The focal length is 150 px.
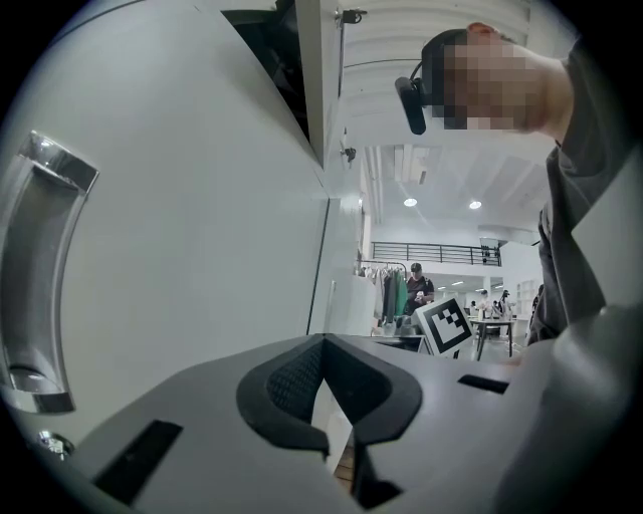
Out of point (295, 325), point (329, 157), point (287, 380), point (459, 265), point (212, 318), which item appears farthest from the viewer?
point (459, 265)

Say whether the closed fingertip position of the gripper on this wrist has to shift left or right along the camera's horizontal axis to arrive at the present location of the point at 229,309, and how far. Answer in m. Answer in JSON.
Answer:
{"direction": "left", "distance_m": 0.081}

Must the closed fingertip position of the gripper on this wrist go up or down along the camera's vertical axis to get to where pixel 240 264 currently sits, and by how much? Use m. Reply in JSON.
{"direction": "up", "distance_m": 0.046}

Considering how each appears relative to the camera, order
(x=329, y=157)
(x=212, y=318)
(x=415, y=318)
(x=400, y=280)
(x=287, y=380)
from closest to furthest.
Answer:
(x=287, y=380) → (x=212, y=318) → (x=415, y=318) → (x=329, y=157) → (x=400, y=280)

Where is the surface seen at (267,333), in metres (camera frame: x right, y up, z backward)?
(-0.056, -0.086, -0.153)

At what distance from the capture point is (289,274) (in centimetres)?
18.9

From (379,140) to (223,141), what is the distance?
168.3 centimetres

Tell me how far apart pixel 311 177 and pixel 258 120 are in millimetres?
121

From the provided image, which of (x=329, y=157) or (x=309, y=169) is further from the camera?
(x=329, y=157)

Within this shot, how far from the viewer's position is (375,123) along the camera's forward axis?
116.2 cm

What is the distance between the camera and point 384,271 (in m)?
2.09

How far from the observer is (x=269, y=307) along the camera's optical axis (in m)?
0.16

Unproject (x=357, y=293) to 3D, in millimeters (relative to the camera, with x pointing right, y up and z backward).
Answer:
(128, -123, -480)

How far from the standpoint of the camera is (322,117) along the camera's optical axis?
0.16 meters

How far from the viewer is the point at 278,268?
0.17 m

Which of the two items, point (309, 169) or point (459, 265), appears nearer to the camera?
point (309, 169)

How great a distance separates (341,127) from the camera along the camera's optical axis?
0.35m

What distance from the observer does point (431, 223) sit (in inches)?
184.93

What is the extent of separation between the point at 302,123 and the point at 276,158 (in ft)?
0.34

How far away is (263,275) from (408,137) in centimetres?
175.9

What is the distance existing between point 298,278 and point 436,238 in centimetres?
622.0

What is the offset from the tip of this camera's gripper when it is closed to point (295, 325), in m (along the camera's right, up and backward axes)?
(-0.040, -0.047, -0.097)

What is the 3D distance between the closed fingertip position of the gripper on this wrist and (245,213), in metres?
0.12

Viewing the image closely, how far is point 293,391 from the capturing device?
0.221 ft

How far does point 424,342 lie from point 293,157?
0.913ft

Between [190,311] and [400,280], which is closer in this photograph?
[190,311]

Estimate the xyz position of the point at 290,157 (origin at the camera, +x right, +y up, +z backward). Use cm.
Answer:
(-3.5, 12.8, -17.3)
